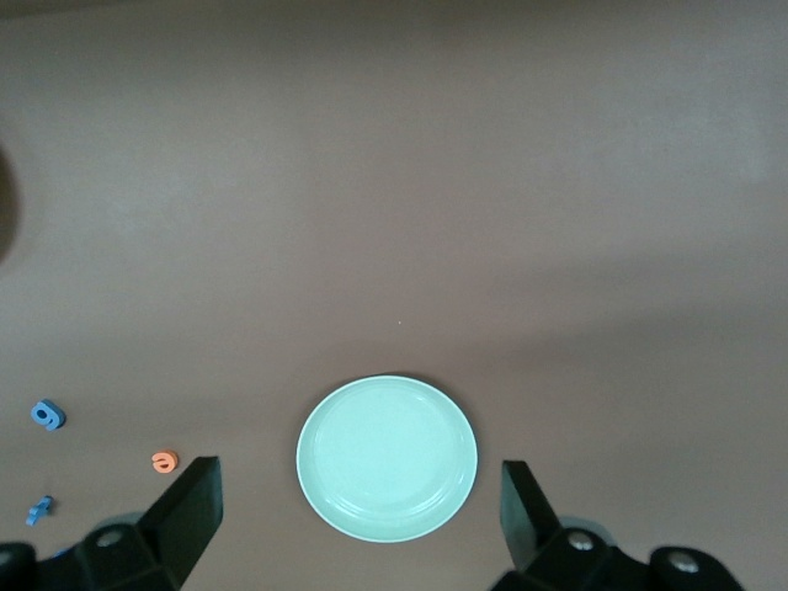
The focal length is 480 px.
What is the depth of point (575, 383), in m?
0.53
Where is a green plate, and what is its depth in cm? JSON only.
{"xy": [387, 458], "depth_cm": 54.4}
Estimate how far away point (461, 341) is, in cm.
52.3
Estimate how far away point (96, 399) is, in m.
0.54
